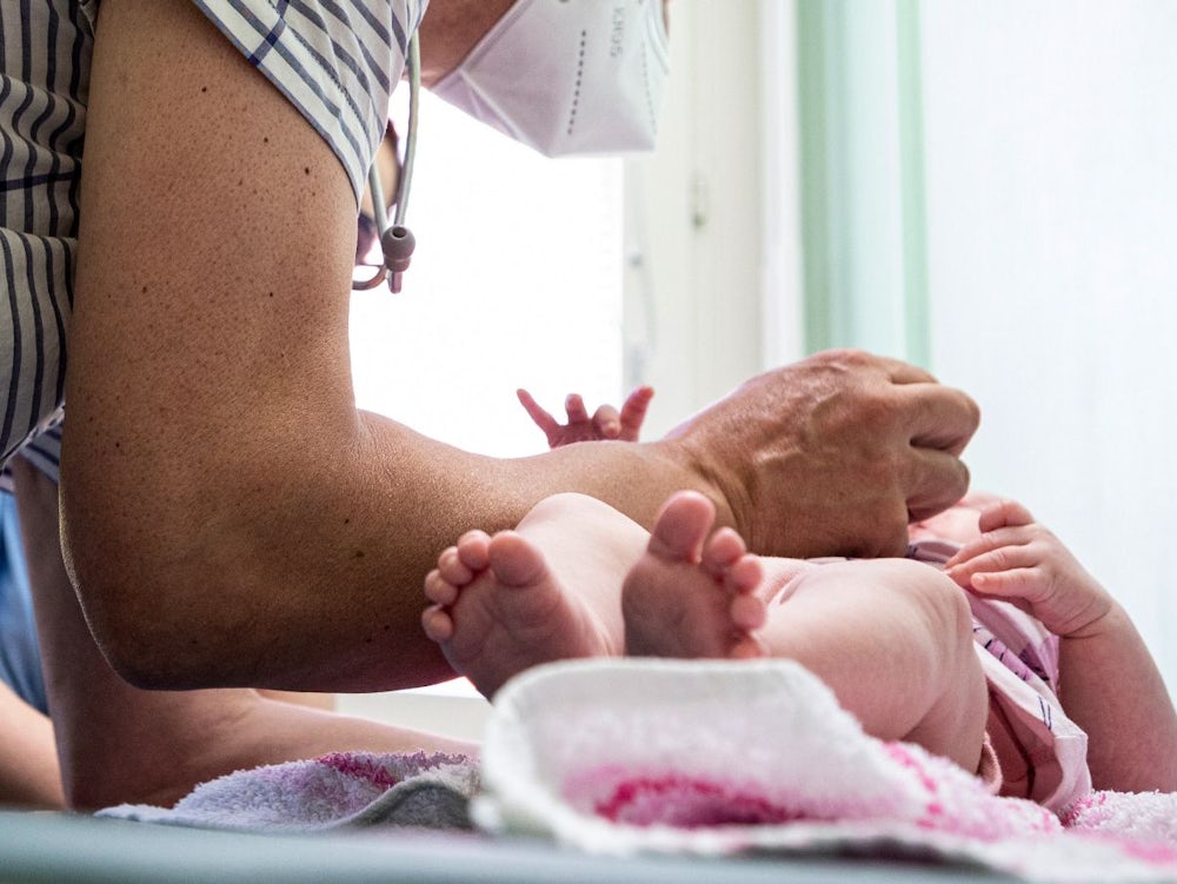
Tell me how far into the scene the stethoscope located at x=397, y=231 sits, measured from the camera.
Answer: Around 82.0 centimeters.
